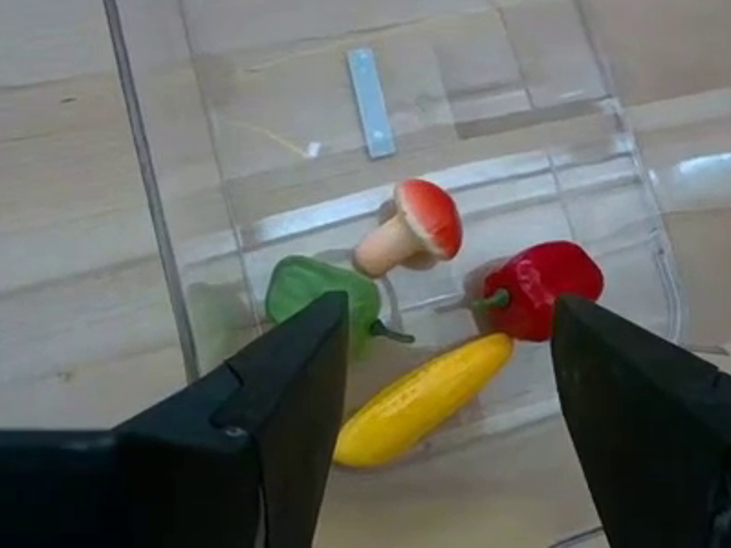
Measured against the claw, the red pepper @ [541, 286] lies right.
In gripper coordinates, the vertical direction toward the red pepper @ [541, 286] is down.
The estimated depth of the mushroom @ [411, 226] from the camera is 18.8 cm.
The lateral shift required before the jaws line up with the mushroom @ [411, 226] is 0.3 cm to the left.
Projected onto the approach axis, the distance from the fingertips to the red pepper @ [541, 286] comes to 7.2 cm.
